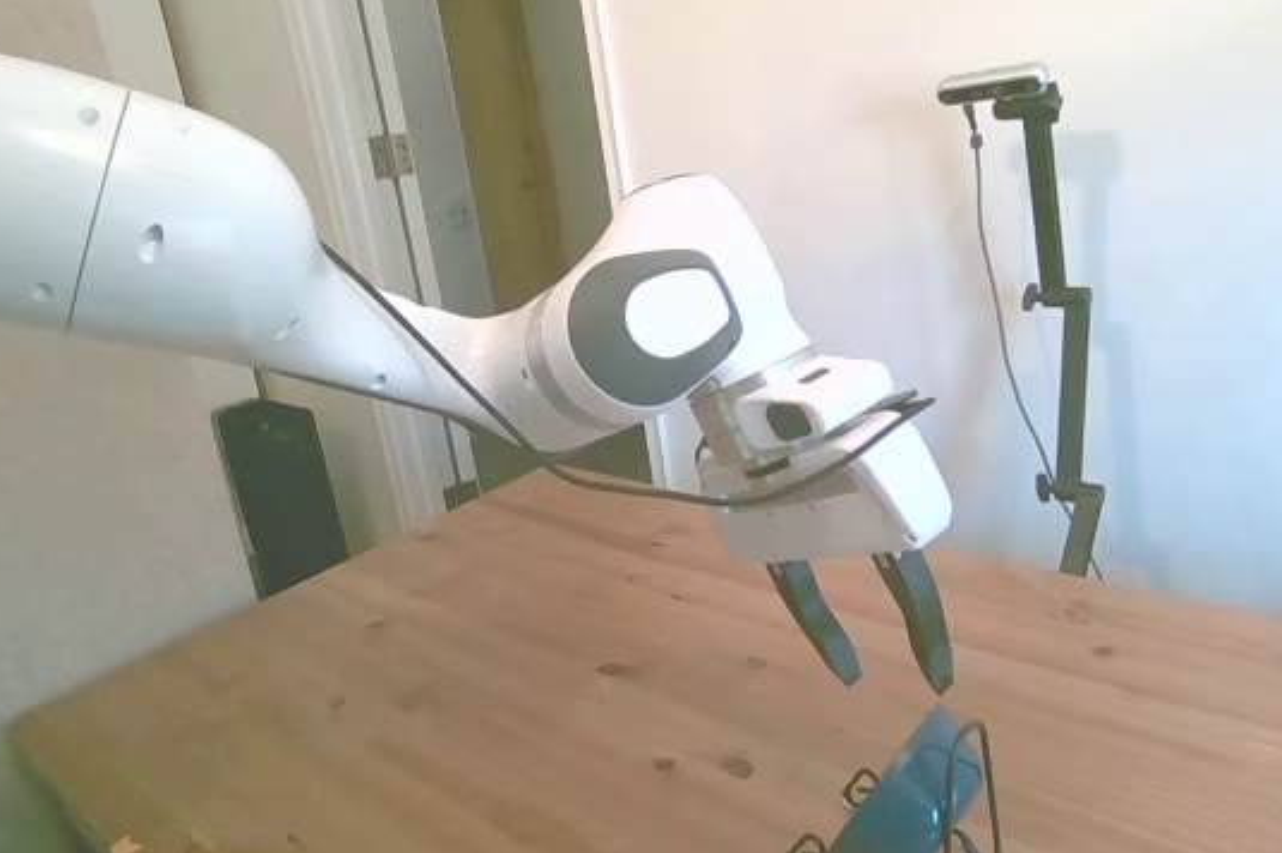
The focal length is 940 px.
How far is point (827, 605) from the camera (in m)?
0.642
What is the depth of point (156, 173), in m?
0.377
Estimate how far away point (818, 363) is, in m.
0.583
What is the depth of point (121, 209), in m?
0.369
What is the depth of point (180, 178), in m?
0.382
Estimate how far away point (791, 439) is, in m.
0.542
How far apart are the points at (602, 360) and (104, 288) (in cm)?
22.4
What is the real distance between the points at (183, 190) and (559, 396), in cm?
21.4
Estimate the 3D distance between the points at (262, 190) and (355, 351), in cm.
13.6
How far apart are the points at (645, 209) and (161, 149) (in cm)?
26.0
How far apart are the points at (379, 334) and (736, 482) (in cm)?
24.9
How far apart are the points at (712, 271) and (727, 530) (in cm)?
21.2
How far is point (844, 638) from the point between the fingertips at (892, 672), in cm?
4.5
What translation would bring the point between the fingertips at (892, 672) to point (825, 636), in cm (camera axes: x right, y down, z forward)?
-3.9, -1.5, 2.9
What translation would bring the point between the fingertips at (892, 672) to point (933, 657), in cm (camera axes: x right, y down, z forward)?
1.5, -2.3, -4.5
